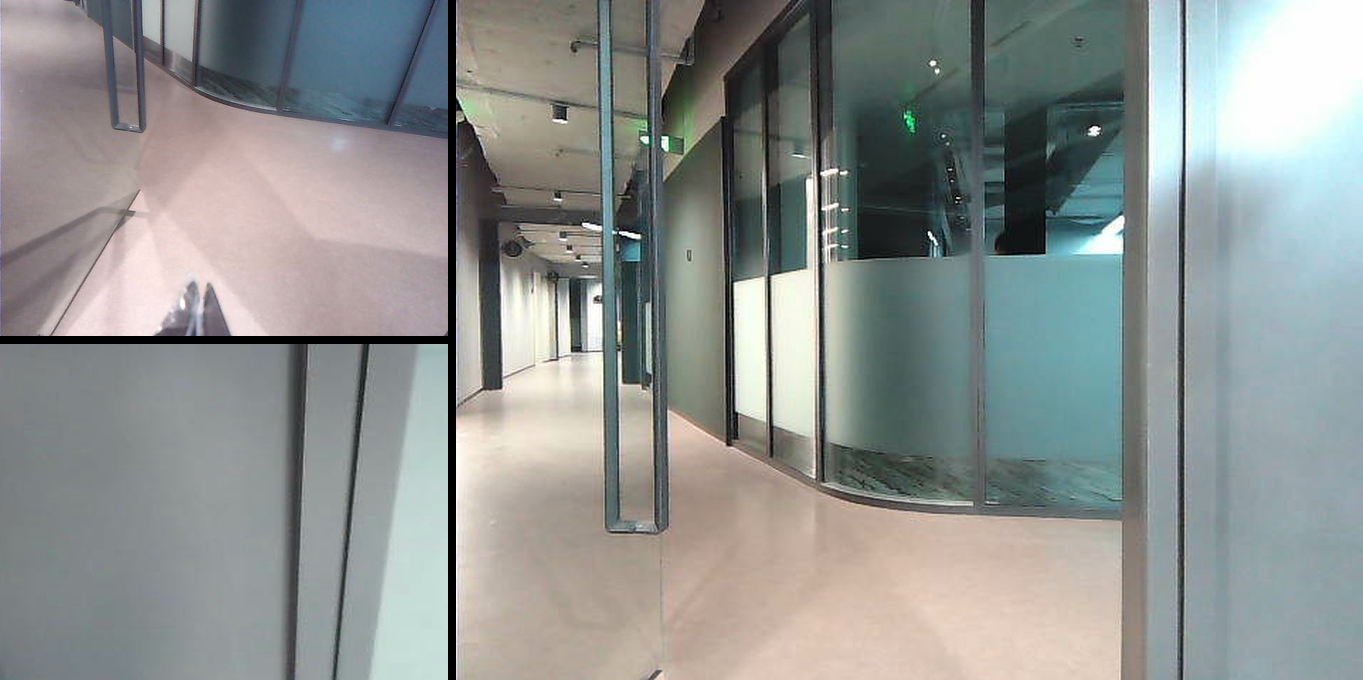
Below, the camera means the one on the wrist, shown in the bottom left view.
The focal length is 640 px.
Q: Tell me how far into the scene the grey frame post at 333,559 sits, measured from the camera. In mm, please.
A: 371 mm
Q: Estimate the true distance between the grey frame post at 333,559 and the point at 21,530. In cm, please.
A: 17.4 cm
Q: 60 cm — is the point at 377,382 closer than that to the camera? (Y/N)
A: Y
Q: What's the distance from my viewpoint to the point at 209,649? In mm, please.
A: 409 mm
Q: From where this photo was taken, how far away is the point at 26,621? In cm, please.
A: 37.5 cm
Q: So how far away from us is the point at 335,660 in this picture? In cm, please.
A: 40.7 cm
